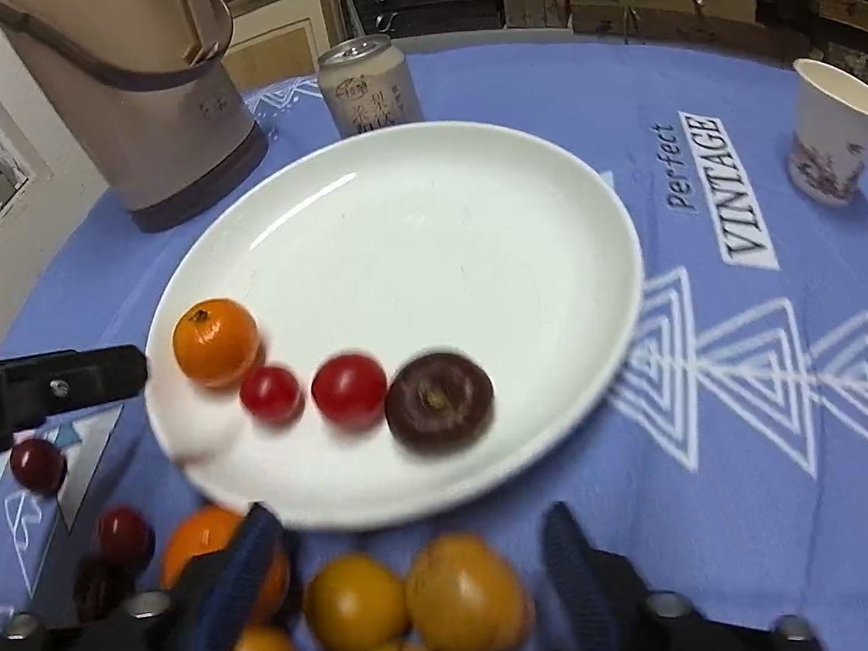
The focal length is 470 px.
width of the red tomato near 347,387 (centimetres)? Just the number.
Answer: 3.1
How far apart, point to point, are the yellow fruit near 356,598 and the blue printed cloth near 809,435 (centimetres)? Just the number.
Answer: 19.9
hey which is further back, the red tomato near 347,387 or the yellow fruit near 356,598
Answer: red tomato
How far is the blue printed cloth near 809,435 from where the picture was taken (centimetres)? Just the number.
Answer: 15.1
